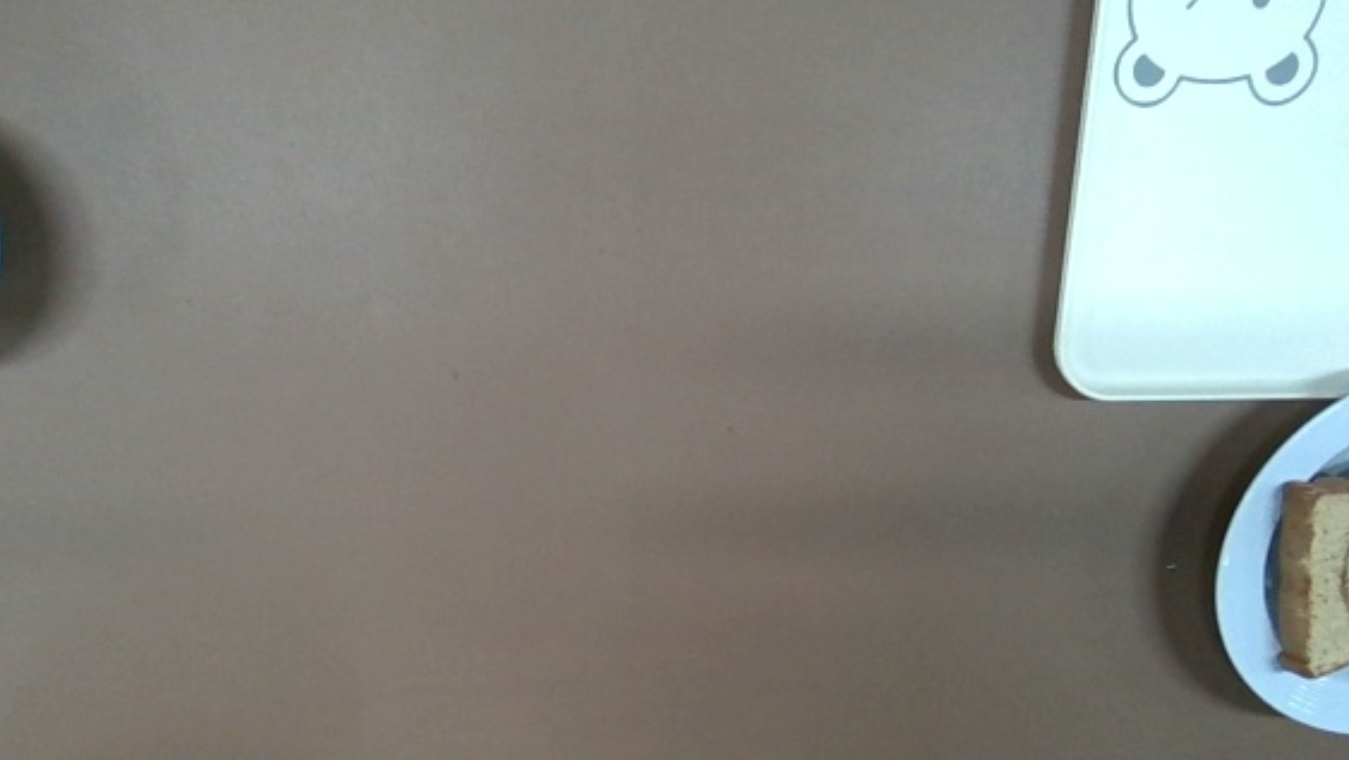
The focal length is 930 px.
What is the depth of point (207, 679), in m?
0.562
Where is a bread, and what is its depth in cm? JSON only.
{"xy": [1319, 528], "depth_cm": 49.4}
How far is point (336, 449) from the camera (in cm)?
52.6
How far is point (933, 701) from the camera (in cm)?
56.9
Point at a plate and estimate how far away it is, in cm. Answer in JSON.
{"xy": [1323, 449], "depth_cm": 50.0}
